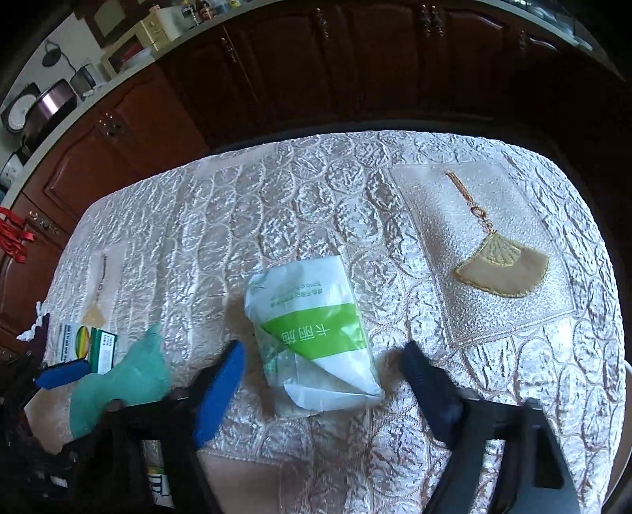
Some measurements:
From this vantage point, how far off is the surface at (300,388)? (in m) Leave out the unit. 0.098
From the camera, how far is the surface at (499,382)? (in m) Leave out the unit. 0.091
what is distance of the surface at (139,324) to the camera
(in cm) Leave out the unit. 16.4
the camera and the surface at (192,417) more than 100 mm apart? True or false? False.
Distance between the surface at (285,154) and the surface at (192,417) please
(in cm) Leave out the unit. 21.8
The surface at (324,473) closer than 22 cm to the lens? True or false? True.
